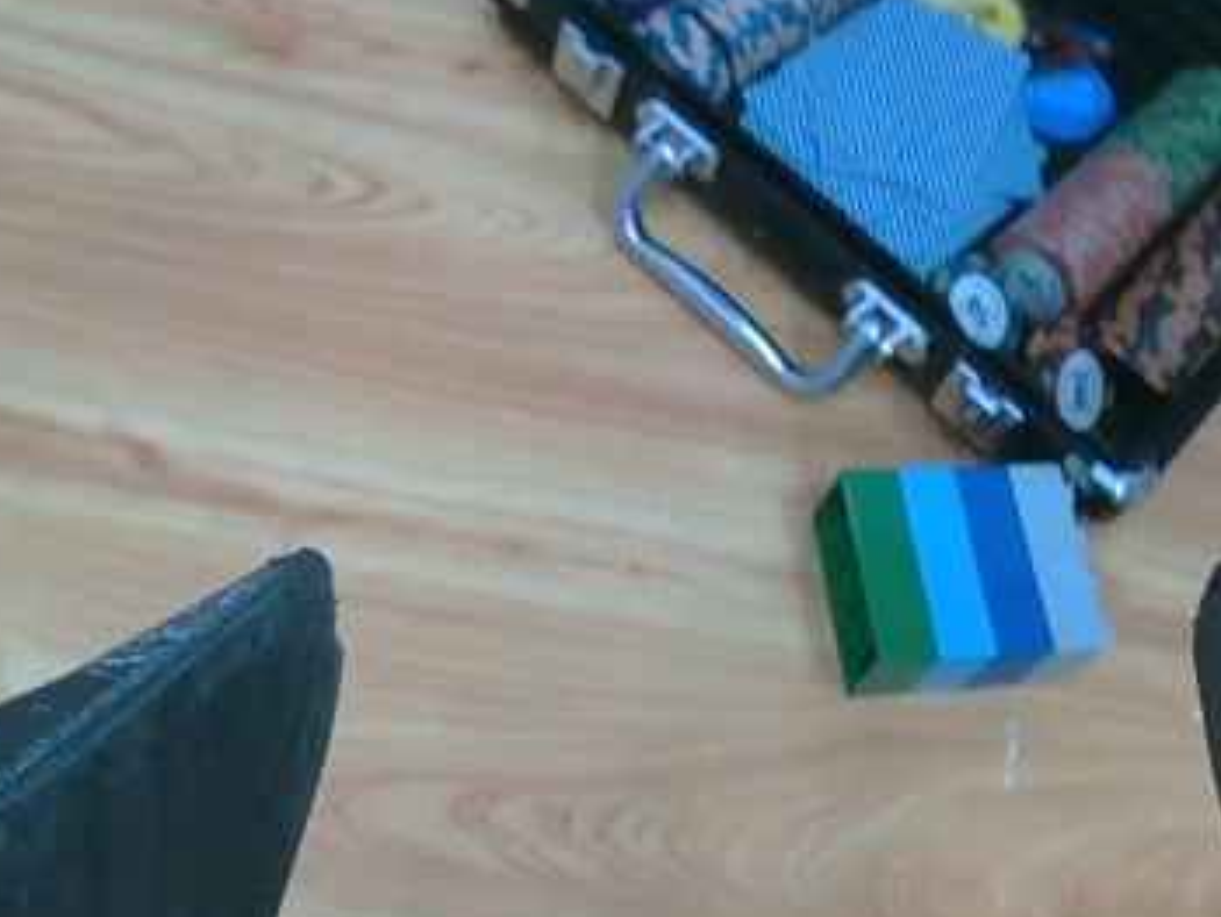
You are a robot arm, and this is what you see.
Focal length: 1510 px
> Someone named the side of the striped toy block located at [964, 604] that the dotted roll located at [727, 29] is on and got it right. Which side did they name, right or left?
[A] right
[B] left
[B] left
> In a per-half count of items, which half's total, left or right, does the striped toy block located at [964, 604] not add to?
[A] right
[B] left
[B] left
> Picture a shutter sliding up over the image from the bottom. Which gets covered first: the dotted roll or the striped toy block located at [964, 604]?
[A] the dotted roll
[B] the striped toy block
[B] the striped toy block
